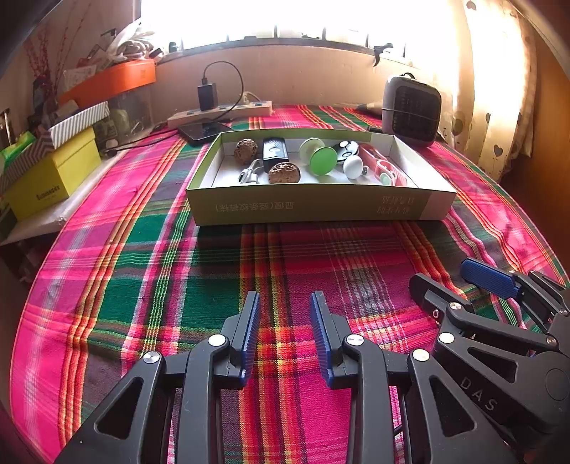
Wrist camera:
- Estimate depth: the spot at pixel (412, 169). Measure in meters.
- About 0.229 m from the camera.
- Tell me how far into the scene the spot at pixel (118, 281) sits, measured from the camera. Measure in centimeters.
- About 13.5 cm from the camera.
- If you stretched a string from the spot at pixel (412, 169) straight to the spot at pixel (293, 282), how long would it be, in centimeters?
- Just about 21.3 cm.
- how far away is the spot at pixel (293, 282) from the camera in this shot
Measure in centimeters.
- Somewhere near 13.9 cm.
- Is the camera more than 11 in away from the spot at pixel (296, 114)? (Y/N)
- Y
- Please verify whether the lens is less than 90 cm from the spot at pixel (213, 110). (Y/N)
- Y
